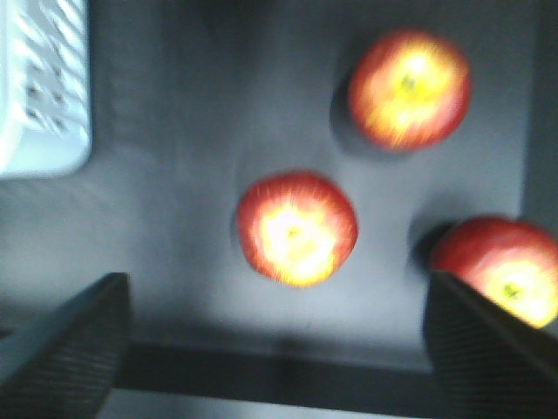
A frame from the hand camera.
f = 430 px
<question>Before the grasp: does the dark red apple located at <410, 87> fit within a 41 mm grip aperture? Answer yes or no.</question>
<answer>no</answer>
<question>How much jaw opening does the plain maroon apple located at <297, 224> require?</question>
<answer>~71 mm</answer>
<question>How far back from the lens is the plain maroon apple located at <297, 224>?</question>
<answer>~251 mm</answer>
